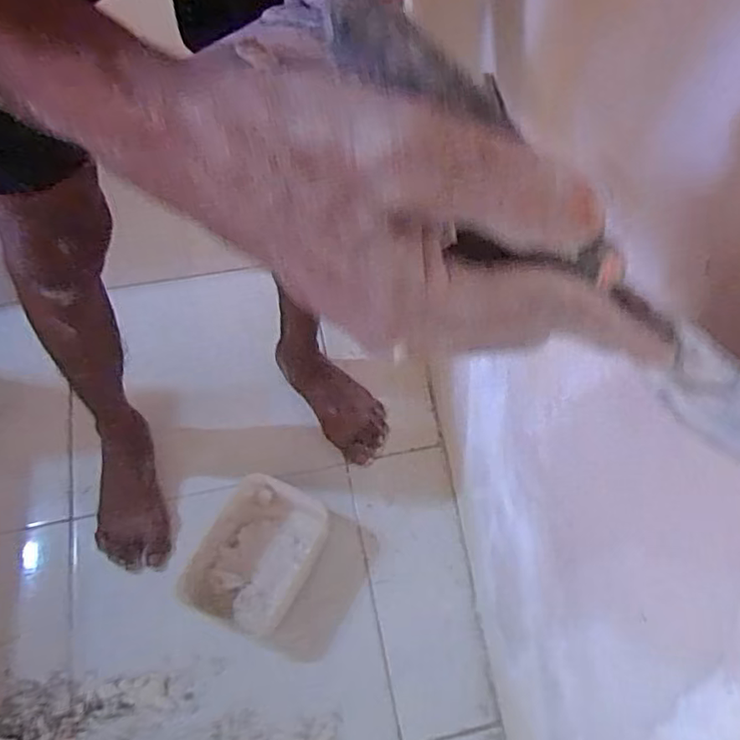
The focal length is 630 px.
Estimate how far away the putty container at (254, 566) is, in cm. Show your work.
Edges: (294, 487), (220, 621)
True span ≈ 21.1 cm
Apparent span = √((294 − 220)² + (621 − 487)²) = 153 px
Distance from the camera = focal length × true span ÷ apparent span = 630 × 21.1 ÷ 153 = 86.9 cm
